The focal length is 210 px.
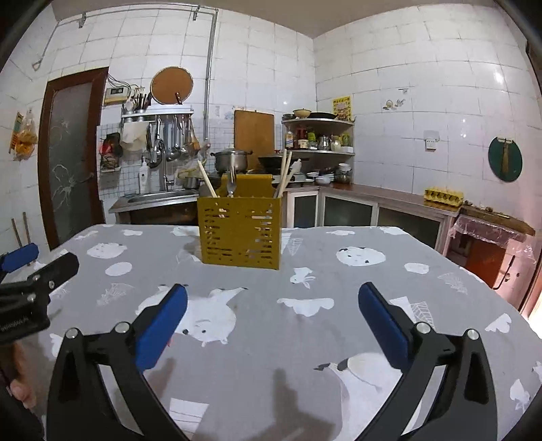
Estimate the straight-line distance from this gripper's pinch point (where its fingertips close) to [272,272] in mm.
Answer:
237

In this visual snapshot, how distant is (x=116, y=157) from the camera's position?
3.821 ft

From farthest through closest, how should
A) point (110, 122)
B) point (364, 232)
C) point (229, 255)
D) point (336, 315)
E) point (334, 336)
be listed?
point (110, 122) → point (364, 232) → point (229, 255) → point (336, 315) → point (334, 336)

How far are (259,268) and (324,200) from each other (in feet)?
4.56

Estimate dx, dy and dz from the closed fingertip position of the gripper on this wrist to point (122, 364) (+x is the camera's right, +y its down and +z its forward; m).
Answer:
(-0.050, 0.010, -0.086)

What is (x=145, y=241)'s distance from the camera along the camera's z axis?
47.3 centimetres

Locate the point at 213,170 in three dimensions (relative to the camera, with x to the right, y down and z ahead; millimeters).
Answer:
(-508, -455, 1747)

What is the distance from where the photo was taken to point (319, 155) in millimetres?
2162

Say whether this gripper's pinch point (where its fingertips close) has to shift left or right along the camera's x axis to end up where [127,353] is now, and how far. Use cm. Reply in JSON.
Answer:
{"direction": "left", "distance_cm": 5.1}

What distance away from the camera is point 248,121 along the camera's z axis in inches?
70.19

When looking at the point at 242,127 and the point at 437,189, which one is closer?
the point at 437,189

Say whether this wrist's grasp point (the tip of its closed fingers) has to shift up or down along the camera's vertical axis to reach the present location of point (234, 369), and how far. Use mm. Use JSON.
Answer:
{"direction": "down", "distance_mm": 109}

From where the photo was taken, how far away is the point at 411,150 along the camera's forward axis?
1.43m

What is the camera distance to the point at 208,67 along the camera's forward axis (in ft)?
4.67

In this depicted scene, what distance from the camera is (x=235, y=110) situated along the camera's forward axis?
5.581ft

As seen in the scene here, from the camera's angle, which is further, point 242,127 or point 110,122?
point 242,127

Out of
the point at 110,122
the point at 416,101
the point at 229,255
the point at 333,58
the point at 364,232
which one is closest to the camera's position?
the point at 229,255

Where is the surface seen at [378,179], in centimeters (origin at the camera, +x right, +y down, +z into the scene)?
(102.2, -41.4, 177.9)

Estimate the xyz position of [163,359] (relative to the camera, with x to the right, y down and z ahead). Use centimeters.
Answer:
(-11.5, 14.5, 16.4)

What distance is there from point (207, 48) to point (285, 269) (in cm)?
205.4

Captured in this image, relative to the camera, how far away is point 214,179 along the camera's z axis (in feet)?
4.73

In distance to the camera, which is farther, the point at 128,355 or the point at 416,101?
the point at 416,101

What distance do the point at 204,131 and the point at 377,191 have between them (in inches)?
59.36

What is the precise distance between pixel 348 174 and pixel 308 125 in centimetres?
65.6

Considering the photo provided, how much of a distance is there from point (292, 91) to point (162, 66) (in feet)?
4.57

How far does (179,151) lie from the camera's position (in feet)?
4.75

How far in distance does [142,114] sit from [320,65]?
2.09 meters
